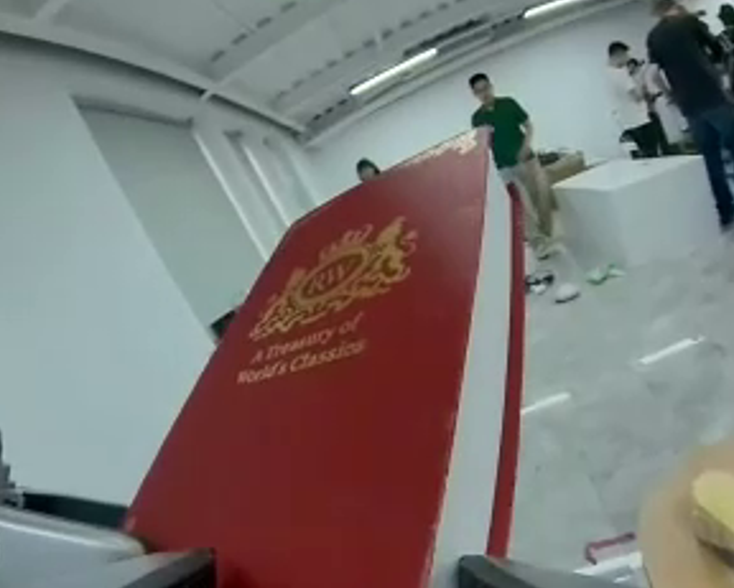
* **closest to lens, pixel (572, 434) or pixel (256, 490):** Pixel (256, 490).
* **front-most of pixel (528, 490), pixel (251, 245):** Pixel (528, 490).
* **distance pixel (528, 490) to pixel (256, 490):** 1.41 metres.
